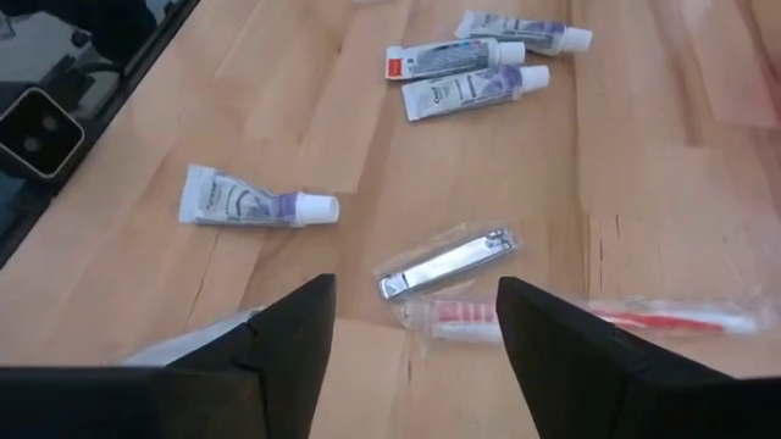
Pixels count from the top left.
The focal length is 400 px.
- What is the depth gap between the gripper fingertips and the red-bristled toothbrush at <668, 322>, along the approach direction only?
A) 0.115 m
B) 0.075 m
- B
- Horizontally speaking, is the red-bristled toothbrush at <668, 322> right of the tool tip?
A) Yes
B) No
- A
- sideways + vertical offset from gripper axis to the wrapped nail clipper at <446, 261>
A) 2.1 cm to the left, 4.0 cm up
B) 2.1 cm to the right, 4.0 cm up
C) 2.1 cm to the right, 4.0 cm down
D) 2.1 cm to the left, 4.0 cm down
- C
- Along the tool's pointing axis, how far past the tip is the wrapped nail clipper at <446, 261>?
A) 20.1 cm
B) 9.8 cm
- B
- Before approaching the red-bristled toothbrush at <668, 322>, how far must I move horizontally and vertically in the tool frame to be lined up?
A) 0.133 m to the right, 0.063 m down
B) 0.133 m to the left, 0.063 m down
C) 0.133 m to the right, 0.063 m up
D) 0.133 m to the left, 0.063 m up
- A
